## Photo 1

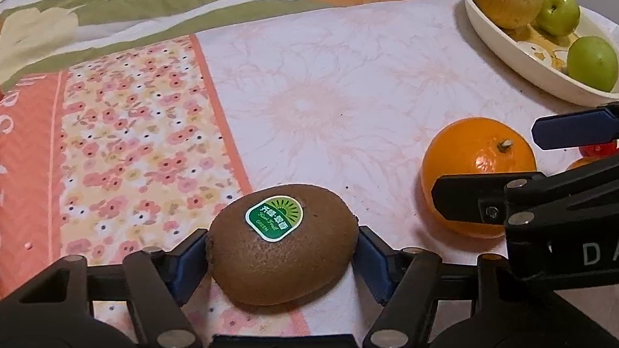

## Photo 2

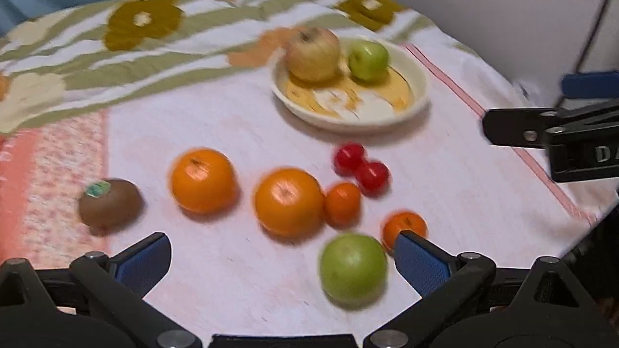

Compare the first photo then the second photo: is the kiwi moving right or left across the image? left
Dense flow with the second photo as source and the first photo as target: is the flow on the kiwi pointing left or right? right
